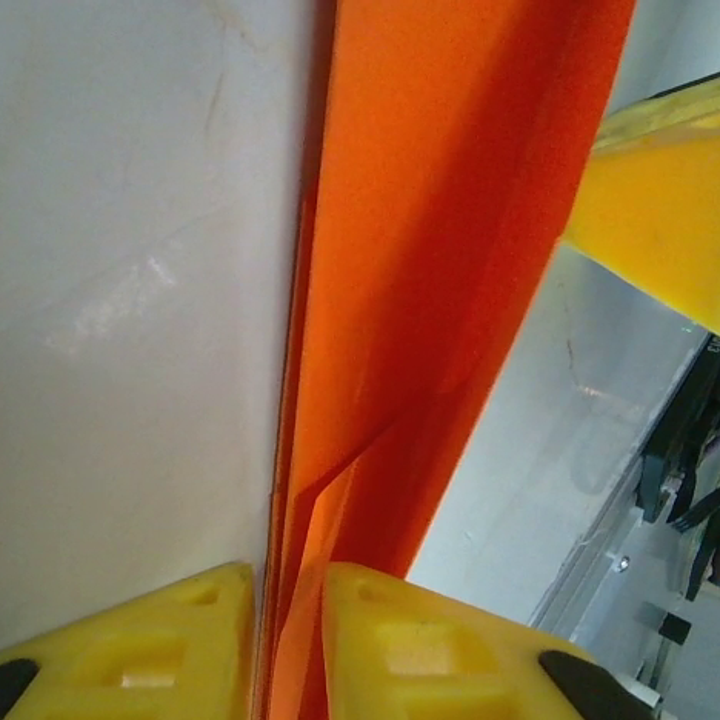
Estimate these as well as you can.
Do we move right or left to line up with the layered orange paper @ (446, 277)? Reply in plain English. In this image, the layered orange paper @ (446, 277) sits on the gripper's right.
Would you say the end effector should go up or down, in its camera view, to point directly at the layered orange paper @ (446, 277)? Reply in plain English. To aim directly at the layered orange paper @ (446, 277), the end effector must shift, in its own camera frame, up.
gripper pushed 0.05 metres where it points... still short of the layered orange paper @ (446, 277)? No
